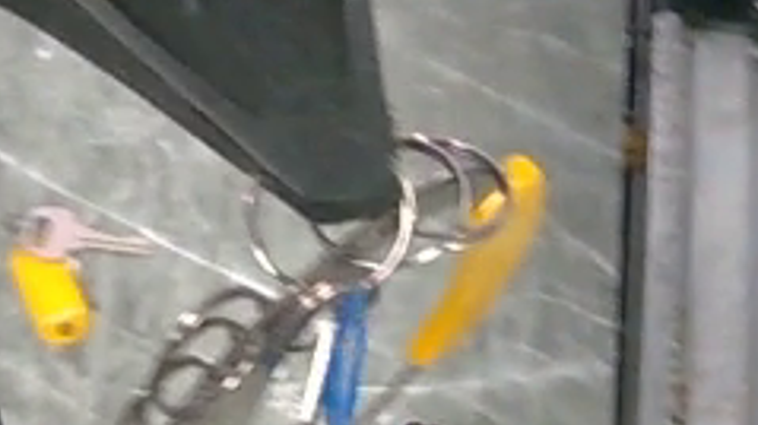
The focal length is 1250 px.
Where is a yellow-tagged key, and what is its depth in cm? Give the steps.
Location: (49, 287)
Endpoints: (37, 253), (72, 345)
Size in the image = sqrt((72 - 37)^2 + (345 - 253)^2) = 98 px
Physical size ≈ 4.1 cm
Depth = focal length * physical size / size in the image = 1250 * 4.1 / 98 = 52.3 cm
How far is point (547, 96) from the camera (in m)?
0.533
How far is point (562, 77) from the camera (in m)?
0.535
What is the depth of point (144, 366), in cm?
49.8
